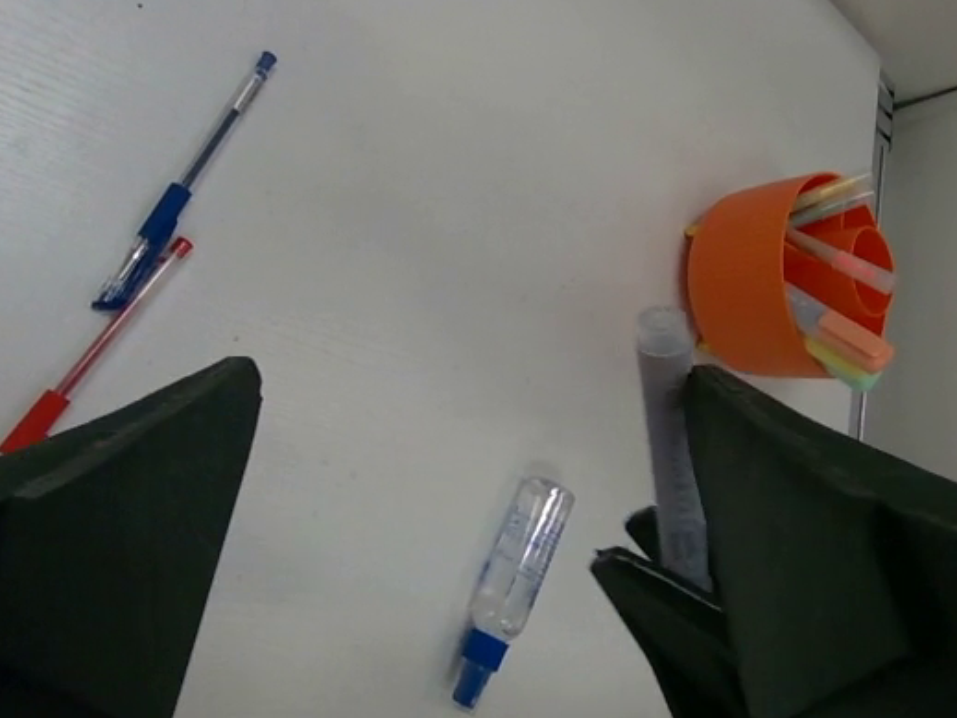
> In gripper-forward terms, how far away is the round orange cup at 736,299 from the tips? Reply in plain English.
Around 23 cm forward.
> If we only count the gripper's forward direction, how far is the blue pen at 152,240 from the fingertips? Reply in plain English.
Close to 14 cm.
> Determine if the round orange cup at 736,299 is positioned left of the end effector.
no
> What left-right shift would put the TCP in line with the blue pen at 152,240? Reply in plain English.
Roughly 15 cm to the left for the blue pen at 152,240.
